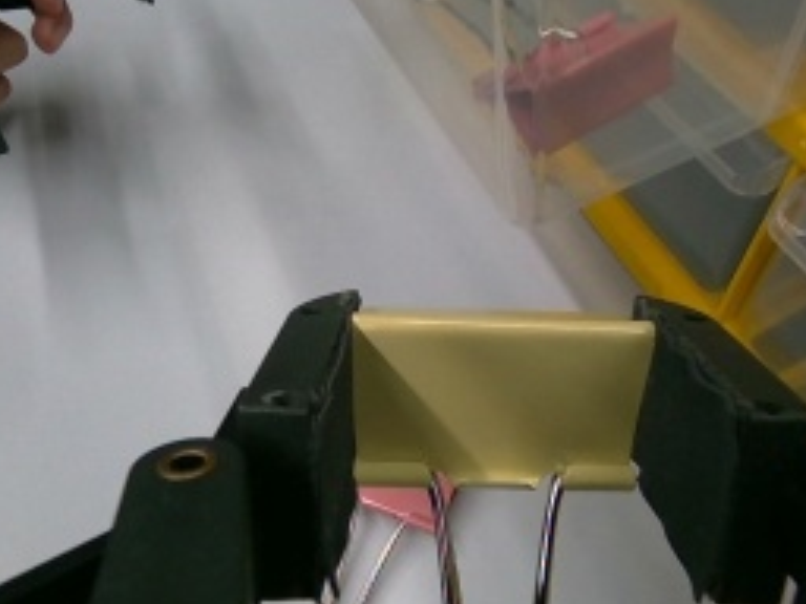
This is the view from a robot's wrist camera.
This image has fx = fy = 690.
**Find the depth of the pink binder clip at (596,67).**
4.9 in

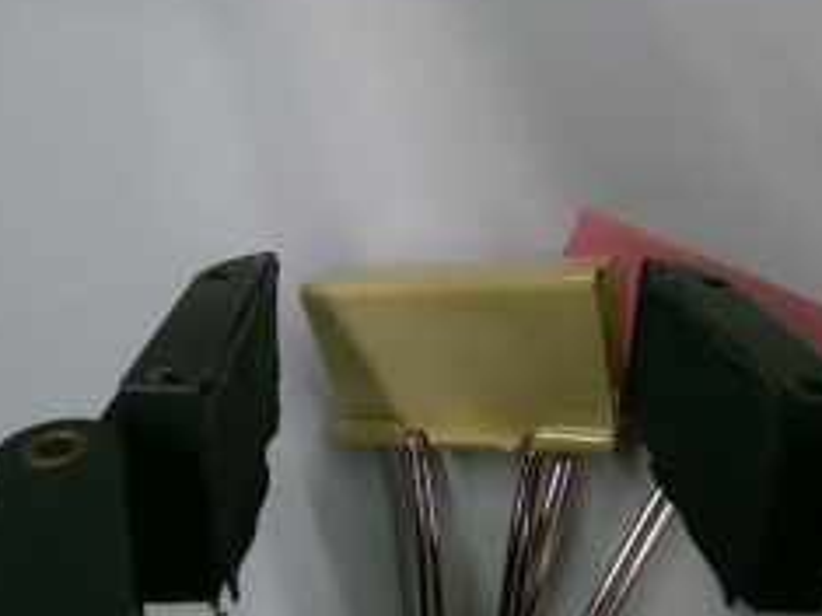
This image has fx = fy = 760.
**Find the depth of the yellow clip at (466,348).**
3.4 in

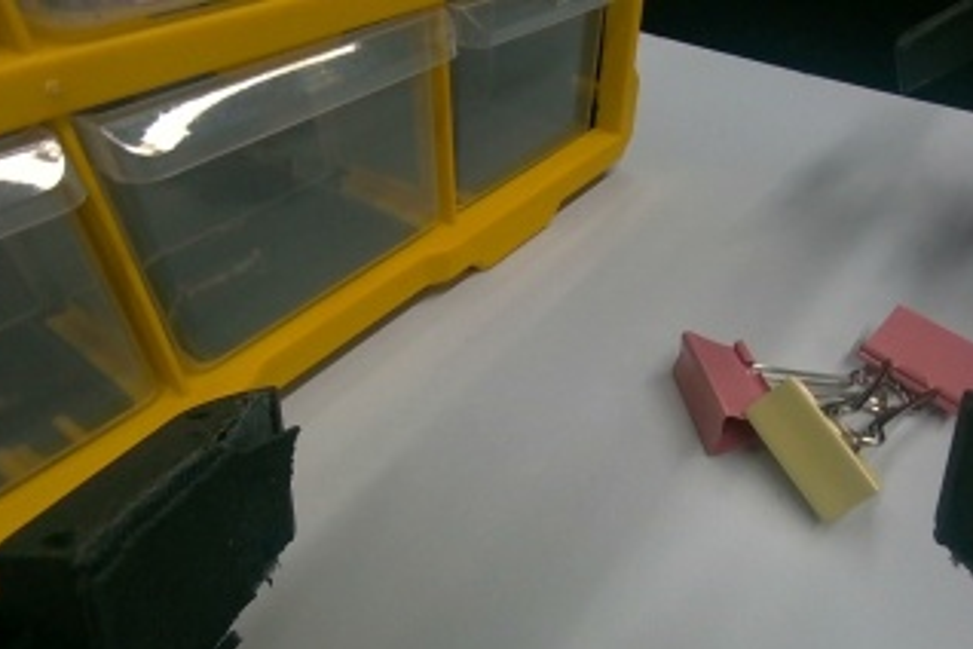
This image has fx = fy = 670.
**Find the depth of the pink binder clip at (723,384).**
8.8 in

